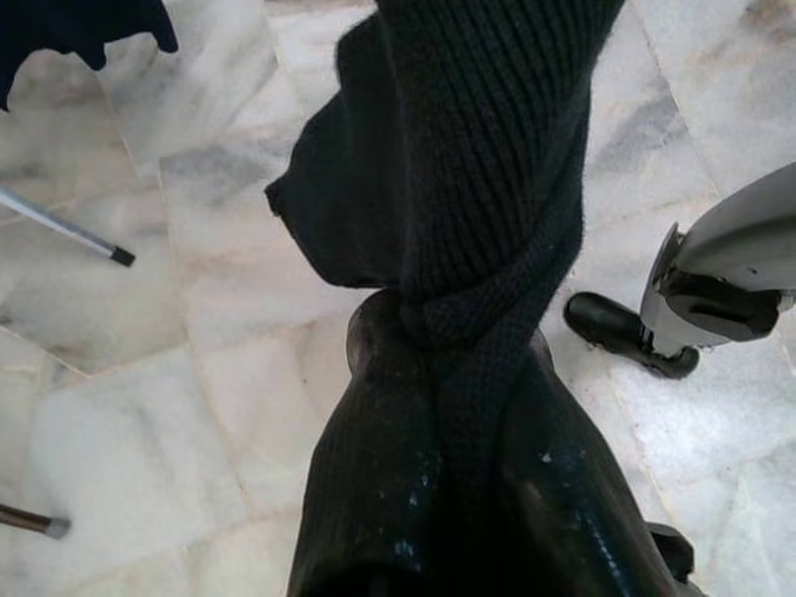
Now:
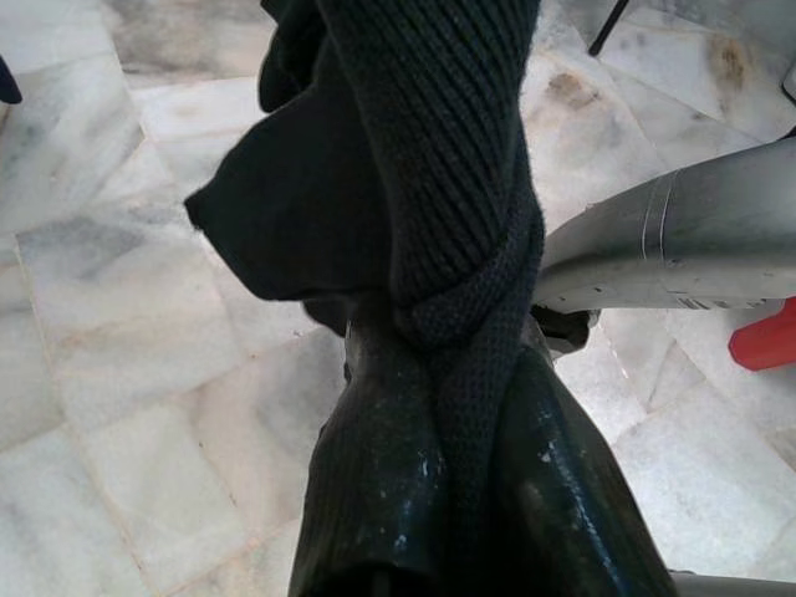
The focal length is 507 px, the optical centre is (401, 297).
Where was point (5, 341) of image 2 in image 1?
[144, 259]
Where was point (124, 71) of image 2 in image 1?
[265, 0]
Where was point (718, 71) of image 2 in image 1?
out of view
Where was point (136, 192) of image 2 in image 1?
[266, 123]
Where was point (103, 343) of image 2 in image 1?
[225, 271]
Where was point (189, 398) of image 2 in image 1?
[298, 334]
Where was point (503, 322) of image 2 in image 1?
on the gripper
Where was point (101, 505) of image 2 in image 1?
[212, 423]
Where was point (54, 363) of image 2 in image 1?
[181, 285]
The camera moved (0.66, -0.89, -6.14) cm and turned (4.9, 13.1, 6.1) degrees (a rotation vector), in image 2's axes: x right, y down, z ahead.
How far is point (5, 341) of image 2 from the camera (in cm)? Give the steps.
Same point in image 1: (144, 259)
Lens distortion: small
With the camera's turn undone = (144, 259) rotated by (-4.9, -13.1, -6.1) degrees = (-25, 339)
Disparity in x = -25 − 5 = -30 px
Pixels from centre = -25 − 401 = -426 px
Depth = (focal length × move right − pixels from centre × move ahead) ÷ disparity = (507 × 0.66 − (-426) × (-6.14)) ÷ (-30) = (334.62 − 2615.64) ÷ (-30) = -2281.02 ÷ (-30) = 76.0 cm
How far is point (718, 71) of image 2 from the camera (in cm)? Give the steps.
Same point in image 1: out of view, so can't triangulate
Estimated depth ≈ 113.1 cm
